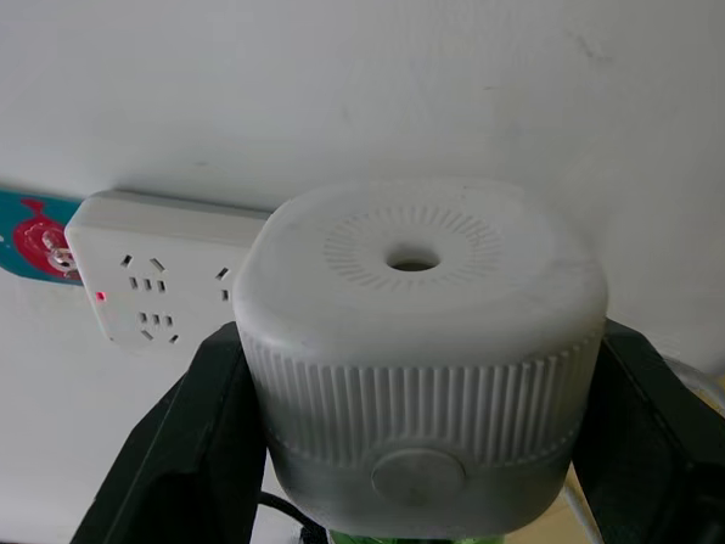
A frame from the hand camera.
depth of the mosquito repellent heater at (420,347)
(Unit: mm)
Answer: 60 millimetres
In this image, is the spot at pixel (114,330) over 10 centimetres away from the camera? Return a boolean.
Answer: true
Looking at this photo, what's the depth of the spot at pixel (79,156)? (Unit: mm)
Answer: 215 millimetres
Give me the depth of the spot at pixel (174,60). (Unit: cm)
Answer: 17.5 centimetres
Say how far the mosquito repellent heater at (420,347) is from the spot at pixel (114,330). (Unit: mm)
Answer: 243 millimetres
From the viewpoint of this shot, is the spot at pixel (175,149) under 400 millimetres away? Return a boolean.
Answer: true
